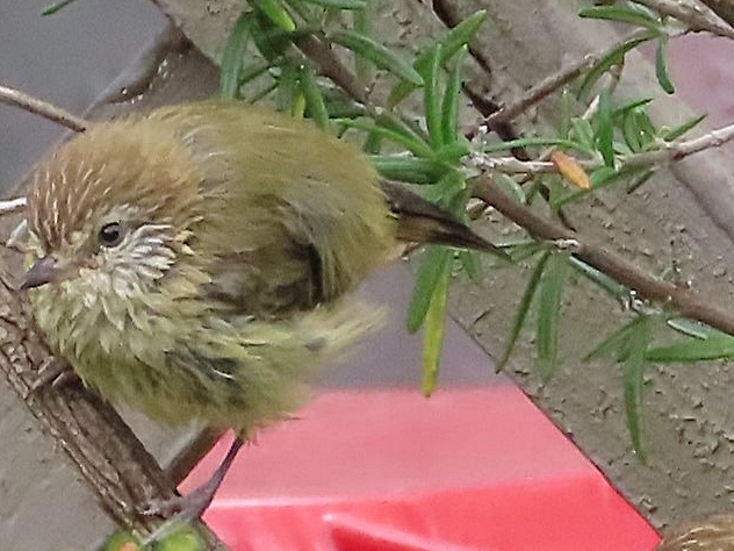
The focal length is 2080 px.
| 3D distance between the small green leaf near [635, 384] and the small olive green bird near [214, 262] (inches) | 3.1 |
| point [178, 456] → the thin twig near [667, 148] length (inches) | 5.2 |
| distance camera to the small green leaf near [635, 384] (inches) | 14.7 |
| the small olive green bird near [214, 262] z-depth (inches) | 14.3 |
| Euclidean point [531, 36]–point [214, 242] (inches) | 3.3 |
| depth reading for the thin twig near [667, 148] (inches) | 13.7 |
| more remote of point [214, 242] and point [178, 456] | point [178, 456] |
